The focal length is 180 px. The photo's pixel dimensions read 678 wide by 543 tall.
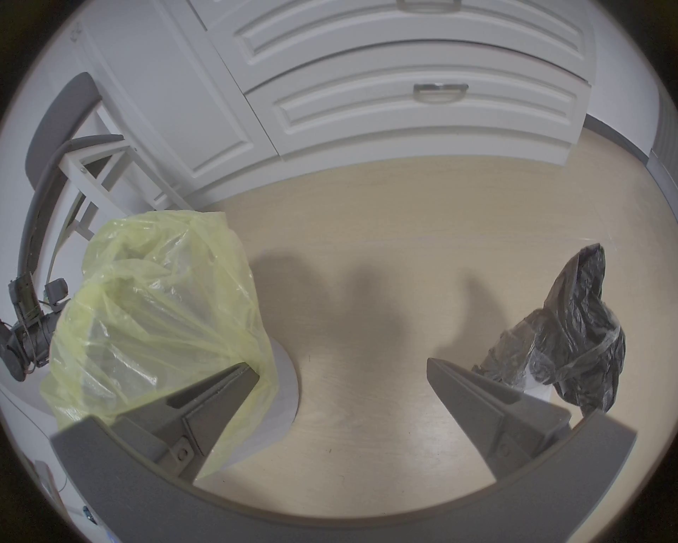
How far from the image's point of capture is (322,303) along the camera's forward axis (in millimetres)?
281

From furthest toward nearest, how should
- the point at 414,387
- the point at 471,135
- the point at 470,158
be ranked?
the point at 470,158, the point at 471,135, the point at 414,387

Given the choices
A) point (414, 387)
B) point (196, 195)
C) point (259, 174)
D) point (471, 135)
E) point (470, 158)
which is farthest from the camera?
point (196, 195)

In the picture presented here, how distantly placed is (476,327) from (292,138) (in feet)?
1.712

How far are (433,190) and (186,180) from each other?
77.7cm

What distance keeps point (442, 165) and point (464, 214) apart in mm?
161

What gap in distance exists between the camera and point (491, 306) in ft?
0.655

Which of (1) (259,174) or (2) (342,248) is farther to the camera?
(1) (259,174)

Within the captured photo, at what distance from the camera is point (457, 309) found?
0.703 feet

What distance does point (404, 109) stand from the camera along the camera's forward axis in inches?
11.20

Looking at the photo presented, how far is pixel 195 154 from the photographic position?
0.408m

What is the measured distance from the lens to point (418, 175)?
35.1cm

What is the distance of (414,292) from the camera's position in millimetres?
245

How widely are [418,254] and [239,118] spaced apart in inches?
19.77

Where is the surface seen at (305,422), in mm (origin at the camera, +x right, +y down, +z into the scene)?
(-45, 201, 201)

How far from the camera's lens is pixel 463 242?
0.254 m

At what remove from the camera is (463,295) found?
220 millimetres

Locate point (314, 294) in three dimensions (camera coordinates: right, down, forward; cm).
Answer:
(-4.0, 3.6, 29.4)

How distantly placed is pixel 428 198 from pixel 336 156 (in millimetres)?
259

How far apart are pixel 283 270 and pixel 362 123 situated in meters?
0.355

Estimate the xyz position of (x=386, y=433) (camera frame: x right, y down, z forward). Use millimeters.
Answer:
(56, 190, 169)

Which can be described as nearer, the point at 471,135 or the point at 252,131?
the point at 471,135

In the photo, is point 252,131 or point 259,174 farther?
point 259,174
